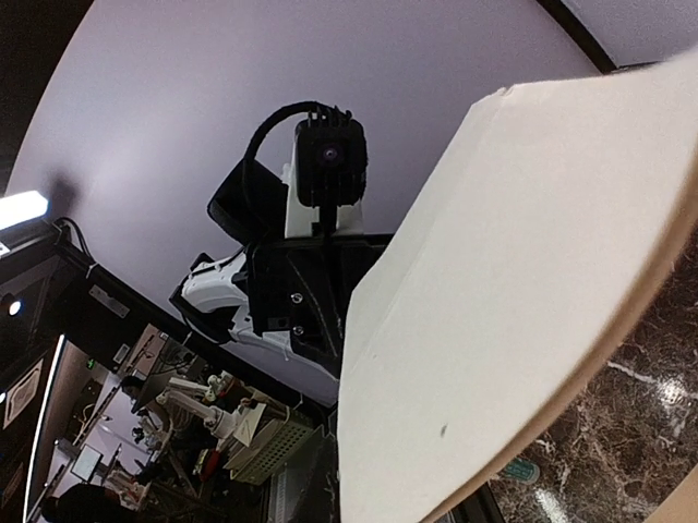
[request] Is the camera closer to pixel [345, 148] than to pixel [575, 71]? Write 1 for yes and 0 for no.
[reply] 1
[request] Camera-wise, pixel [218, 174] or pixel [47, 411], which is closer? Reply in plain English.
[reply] Pixel [218, 174] is nearer the lens.
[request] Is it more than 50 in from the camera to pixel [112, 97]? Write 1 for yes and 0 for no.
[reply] 0
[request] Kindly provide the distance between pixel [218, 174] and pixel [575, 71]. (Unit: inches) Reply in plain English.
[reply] They're about 30.0 in apart.
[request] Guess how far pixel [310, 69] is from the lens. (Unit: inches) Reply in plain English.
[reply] Approximately 23.4 in.
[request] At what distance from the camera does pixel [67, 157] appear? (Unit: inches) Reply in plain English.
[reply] Somewhere near 23.8 in.
